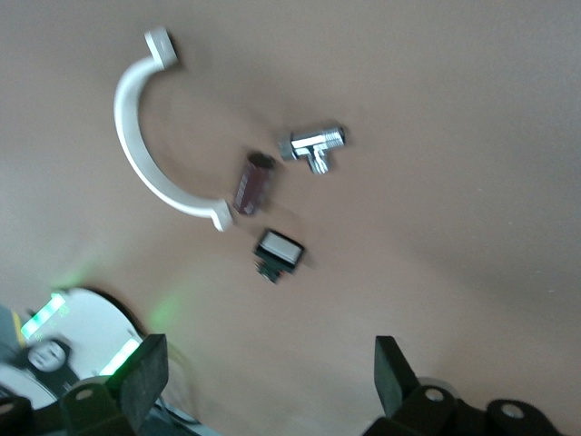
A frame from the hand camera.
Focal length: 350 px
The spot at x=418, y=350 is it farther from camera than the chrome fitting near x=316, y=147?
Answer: yes
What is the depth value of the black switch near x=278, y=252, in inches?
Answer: 14.8 in
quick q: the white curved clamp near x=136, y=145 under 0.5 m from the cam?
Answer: yes
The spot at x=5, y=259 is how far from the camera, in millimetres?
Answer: 620 mm
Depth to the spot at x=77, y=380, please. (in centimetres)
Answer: 51.5 cm
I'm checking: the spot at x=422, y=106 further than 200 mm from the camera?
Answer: yes
